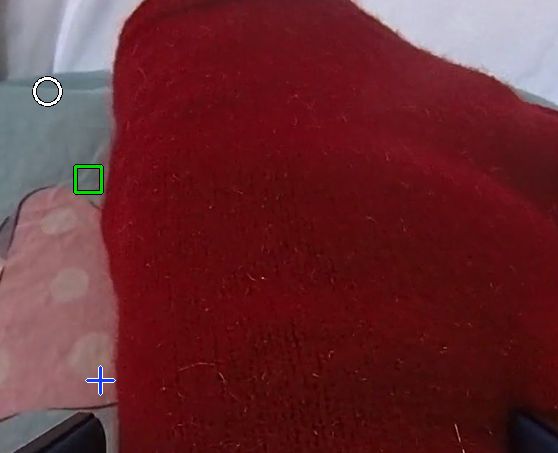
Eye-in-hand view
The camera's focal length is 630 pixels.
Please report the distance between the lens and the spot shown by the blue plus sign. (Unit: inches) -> 7.5 in
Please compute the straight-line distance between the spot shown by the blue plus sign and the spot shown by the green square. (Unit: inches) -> 3.8 in
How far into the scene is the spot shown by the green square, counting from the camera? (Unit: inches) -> 10.0 in
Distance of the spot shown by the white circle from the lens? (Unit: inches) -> 11.4 in
